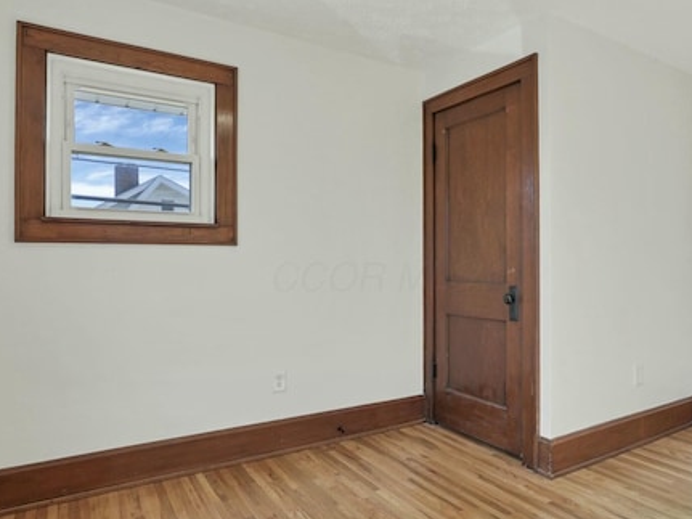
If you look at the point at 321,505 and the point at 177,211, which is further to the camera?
the point at 177,211

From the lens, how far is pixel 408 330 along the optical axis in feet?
11.8

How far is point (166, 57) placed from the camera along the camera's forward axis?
2800mm

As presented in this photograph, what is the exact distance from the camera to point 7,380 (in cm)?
241

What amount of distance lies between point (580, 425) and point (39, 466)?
282 centimetres

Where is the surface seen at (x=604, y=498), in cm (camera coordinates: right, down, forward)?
(126, 117, 234)

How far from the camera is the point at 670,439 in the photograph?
3.14 metres

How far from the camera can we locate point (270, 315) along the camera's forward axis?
121 inches

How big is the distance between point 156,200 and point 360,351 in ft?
5.17

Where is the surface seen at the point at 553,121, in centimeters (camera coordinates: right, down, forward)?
(114, -76, 273)

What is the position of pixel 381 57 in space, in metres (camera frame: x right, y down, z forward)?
(0.25, -1.36, 3.43)

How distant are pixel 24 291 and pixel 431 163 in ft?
8.41

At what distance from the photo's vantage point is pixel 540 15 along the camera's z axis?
2.73 m

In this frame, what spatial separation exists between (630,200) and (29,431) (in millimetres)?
3578

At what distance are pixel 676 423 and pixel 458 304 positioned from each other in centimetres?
172

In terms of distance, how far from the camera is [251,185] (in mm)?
3022

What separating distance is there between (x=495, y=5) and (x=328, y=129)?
1.21 meters

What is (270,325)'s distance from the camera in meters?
3.06

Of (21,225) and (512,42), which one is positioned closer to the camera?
(21,225)

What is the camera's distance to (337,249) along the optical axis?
3319 millimetres
